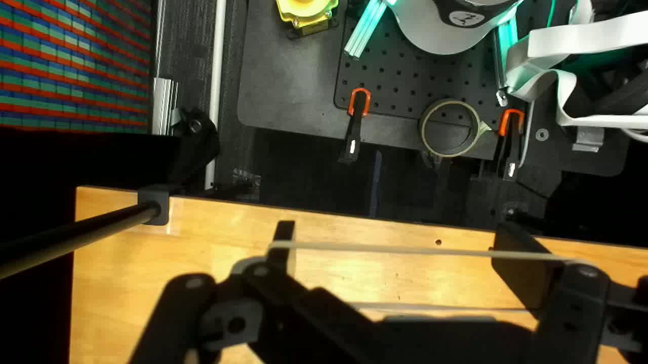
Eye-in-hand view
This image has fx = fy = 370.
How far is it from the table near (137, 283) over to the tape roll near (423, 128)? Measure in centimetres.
51.6
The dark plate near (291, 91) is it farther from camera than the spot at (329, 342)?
Yes.
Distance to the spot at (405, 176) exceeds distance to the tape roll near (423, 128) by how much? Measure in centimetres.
86.0
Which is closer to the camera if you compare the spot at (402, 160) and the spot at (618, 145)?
spot at (618, 145)
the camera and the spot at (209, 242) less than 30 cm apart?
No.
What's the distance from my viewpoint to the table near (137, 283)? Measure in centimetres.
59.5
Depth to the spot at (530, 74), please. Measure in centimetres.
51.9
